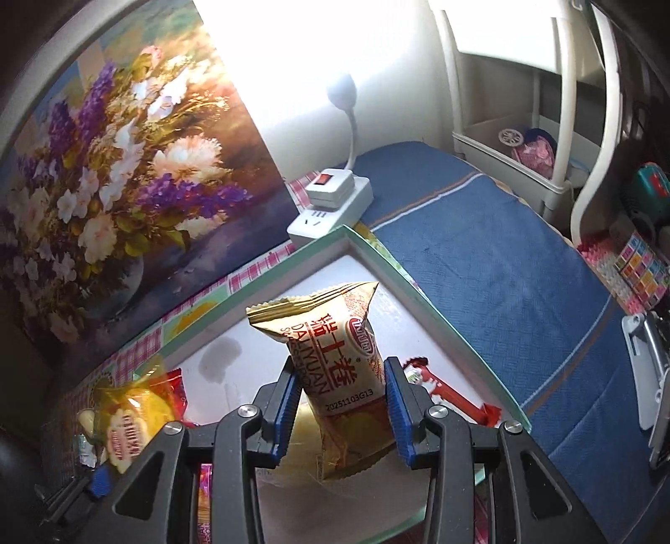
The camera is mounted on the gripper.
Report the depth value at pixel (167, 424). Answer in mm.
64
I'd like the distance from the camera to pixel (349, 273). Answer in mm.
242
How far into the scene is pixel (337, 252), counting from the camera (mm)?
253
